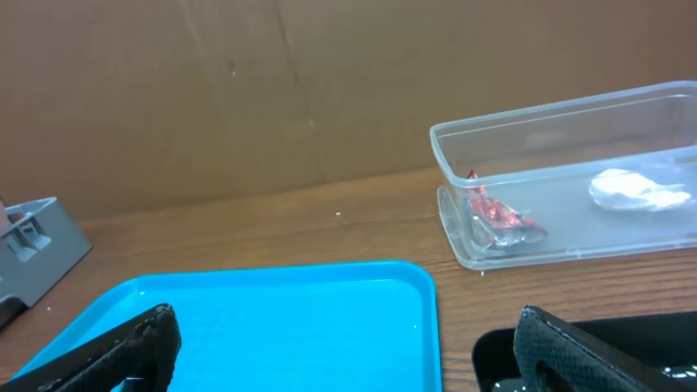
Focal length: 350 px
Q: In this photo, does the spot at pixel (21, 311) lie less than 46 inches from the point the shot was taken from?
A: yes
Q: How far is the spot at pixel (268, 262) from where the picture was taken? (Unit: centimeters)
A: Depth: 46.5 centimeters.
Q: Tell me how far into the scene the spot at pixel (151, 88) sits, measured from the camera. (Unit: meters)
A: Its depth is about 0.613 meters.
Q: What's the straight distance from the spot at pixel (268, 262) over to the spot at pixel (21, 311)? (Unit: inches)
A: Looks like 14.0 inches.
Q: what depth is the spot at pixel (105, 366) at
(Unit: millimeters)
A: 67 millimeters or so.
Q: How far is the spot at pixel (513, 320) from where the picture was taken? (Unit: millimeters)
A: Its depth is about 305 millimeters.
